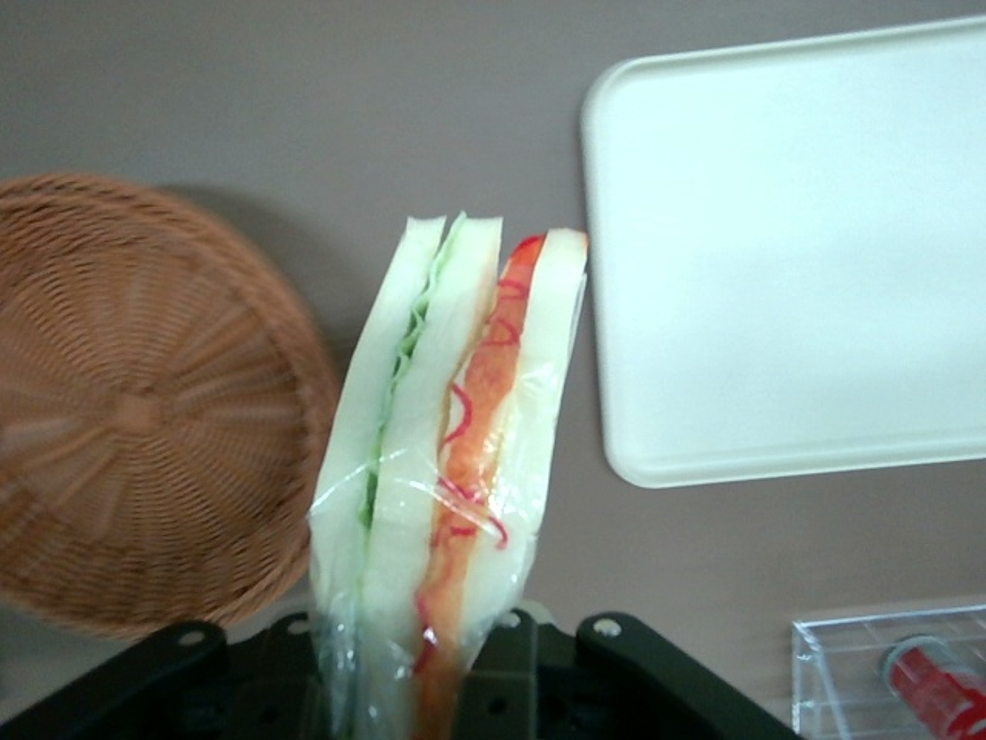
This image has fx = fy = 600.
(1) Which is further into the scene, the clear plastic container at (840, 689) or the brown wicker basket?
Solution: the clear plastic container
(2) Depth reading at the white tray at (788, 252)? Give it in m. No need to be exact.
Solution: 0.37 m
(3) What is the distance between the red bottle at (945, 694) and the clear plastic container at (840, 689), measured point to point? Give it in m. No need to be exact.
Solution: 0.07 m
